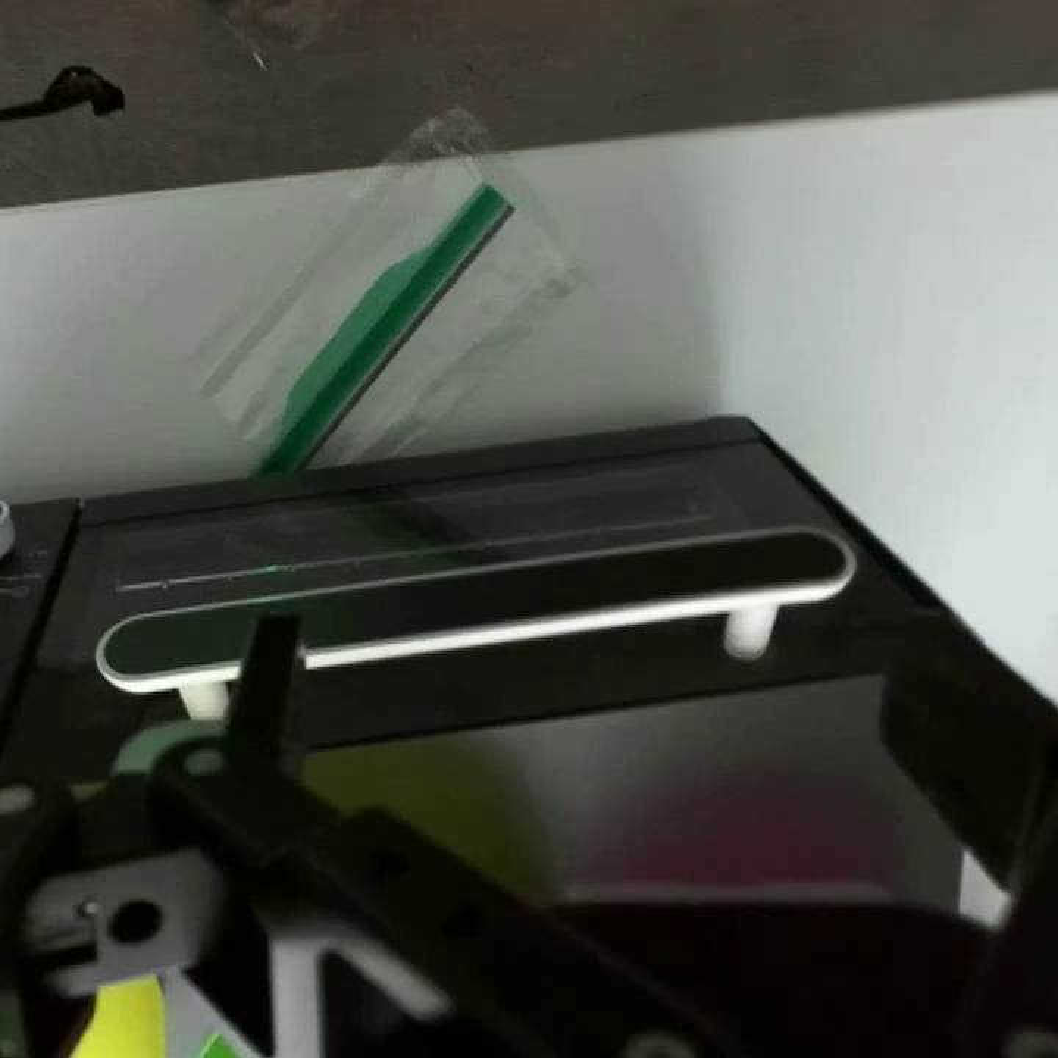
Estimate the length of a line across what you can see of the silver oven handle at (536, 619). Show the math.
Real span ≈ 20.0 cm
Endpoints: (99, 668), (846, 585)
Span in the image = √((846 − 99)² + (668 − 585)²) = 752 px
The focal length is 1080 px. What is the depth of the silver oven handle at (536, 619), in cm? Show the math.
Depth = focal length × real span / span in the image = 1080 × 20.0 / 752 = 28.7 cm
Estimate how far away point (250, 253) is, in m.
0.455
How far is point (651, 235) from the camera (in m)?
0.464
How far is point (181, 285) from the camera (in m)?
0.457
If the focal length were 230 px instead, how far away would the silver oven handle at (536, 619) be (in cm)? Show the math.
Depth = focal length × real span / span in the image = 230 × 20.0 / 752 = 6.1 cm
